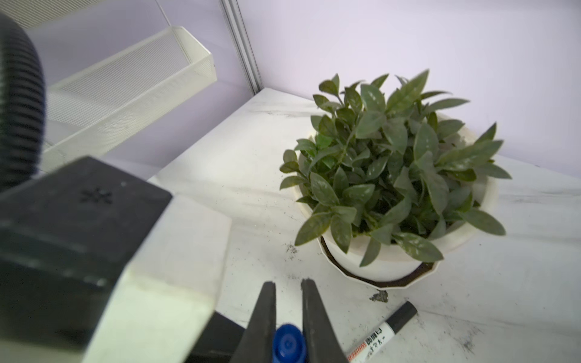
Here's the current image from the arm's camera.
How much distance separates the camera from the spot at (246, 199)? 391 millimeters.
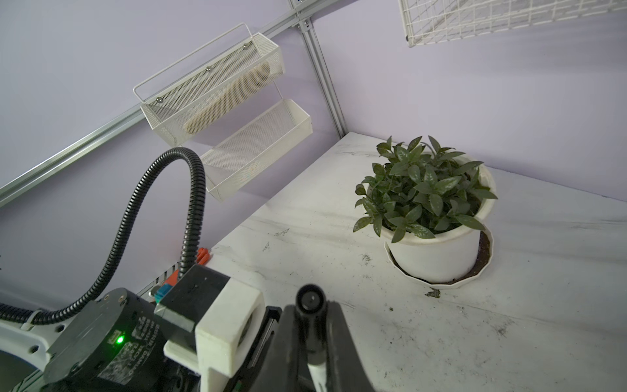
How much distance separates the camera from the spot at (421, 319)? 329 millimeters.
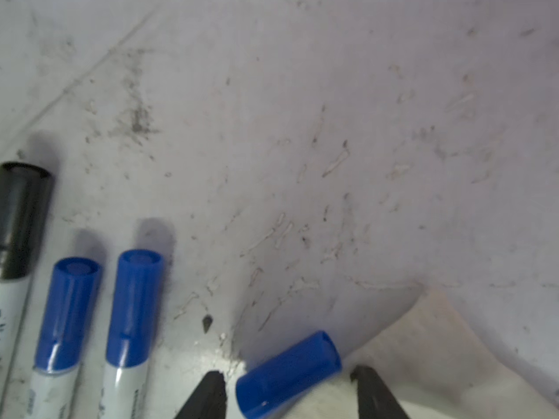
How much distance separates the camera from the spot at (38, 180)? 94 millimeters.
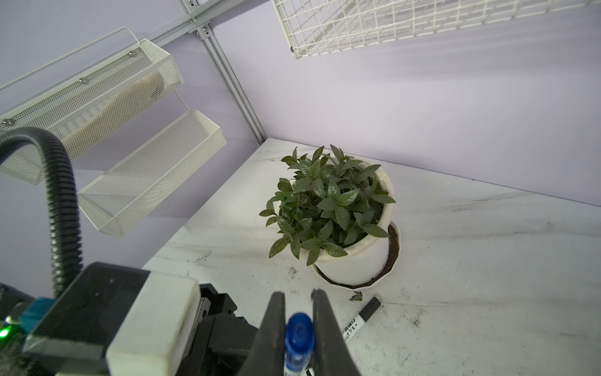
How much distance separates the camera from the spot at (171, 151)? 577 millimeters.
